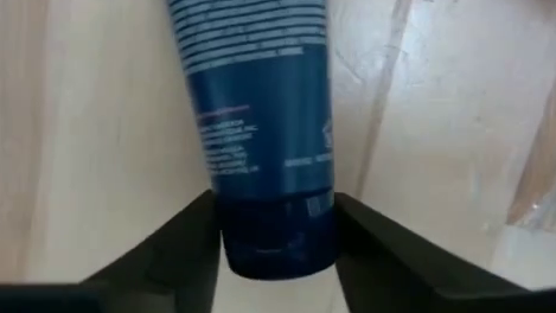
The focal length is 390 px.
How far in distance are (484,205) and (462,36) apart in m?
0.048

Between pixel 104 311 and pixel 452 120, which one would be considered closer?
pixel 104 311

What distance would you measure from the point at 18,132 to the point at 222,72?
65 millimetres

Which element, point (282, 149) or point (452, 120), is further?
point (452, 120)

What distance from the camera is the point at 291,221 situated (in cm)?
8.6

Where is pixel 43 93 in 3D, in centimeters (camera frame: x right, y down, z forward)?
(-6.5, -1.8, 9.9)

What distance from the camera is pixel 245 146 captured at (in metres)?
0.084

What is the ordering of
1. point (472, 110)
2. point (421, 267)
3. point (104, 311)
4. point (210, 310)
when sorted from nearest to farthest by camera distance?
point (104, 311) < point (421, 267) < point (210, 310) < point (472, 110)

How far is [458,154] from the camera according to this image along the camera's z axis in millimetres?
113

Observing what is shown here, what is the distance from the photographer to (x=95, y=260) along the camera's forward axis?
111 millimetres

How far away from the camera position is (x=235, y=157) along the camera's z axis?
3.33 inches

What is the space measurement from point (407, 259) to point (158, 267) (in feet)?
0.141

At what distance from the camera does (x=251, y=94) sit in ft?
0.267

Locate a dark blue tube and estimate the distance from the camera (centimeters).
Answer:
(251,68), 8.1 centimeters

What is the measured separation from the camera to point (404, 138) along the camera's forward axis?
11.0 centimetres

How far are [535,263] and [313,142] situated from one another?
0.084m

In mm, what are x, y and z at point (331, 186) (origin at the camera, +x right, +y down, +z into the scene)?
(12, 7, 92)

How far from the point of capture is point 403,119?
0.109 metres
